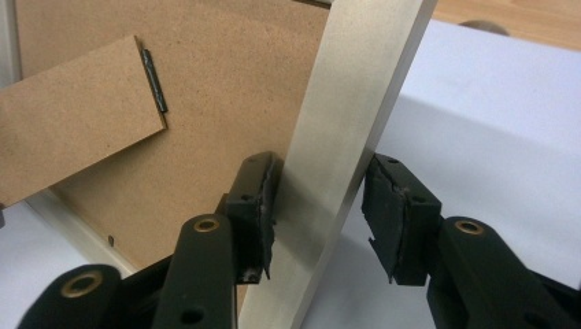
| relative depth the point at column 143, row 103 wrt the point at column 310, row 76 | 5.6 cm |
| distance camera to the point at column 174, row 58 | 14.2 cm |
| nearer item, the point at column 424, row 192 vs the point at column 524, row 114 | the point at column 424, row 192 |
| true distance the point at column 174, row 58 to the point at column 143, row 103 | 3.0 cm |
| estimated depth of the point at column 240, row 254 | 7.5 cm |
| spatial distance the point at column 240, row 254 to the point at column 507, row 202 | 17.6 cm |
